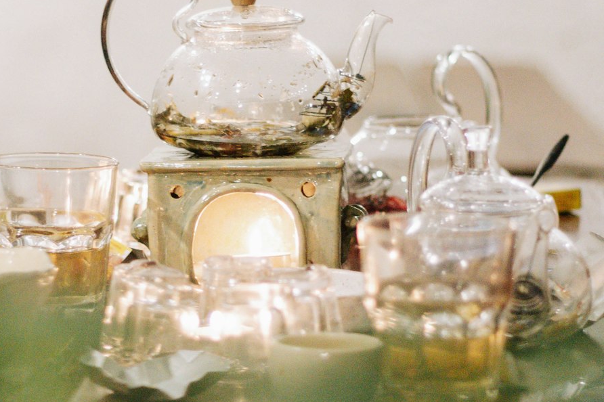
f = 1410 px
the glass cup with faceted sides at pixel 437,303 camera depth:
27 inches
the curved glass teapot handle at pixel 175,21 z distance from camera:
42 inches
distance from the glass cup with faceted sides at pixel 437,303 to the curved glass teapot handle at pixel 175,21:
17 inches
